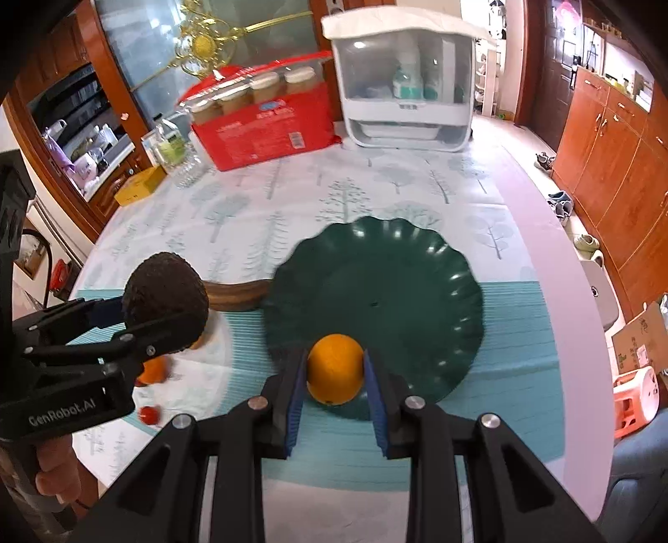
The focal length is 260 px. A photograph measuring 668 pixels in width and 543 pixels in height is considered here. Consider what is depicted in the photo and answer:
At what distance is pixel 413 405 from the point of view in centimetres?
7.6

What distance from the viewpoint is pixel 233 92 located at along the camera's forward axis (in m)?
0.35

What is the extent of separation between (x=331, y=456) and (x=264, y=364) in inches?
4.92

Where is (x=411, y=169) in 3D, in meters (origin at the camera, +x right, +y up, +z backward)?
(0.137, 0.212, -0.411)

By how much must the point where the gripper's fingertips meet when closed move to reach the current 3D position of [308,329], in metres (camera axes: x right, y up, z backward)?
(-0.030, -0.009, -0.144)

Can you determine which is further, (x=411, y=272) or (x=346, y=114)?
(x=346, y=114)

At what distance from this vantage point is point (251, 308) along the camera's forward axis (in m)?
0.30

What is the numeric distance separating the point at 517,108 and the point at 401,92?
9.843 feet

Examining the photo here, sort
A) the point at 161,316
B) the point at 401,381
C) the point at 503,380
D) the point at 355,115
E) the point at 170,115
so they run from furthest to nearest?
the point at 170,115
the point at 355,115
the point at 503,380
the point at 161,316
the point at 401,381

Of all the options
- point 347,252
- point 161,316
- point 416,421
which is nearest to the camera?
point 416,421

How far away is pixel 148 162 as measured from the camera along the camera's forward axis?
625 millimetres

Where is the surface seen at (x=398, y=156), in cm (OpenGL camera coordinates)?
(12.4, 25.3, -43.8)

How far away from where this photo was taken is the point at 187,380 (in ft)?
0.89

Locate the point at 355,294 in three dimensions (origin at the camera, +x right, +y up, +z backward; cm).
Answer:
(2.4, -0.8, -28.8)

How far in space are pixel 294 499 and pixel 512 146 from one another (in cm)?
268.8

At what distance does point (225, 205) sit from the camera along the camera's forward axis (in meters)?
0.44

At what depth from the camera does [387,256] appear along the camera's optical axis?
1.006 ft

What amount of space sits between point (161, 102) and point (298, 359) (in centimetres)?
88.7

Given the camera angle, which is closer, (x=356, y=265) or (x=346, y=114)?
(x=356, y=265)

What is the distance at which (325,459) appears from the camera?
0.684 ft

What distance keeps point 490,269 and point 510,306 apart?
2.20 inches

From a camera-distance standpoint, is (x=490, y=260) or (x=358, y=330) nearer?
(x=358, y=330)

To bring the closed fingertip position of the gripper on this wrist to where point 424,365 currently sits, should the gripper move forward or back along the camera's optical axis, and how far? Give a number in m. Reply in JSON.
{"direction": "forward", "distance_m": 0.103}

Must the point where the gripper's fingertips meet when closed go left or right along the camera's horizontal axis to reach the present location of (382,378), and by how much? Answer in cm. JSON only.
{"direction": "right", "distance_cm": 1.7}

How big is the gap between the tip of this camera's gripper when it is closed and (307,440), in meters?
0.15

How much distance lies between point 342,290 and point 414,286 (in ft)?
0.27

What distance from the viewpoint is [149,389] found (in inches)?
10.56
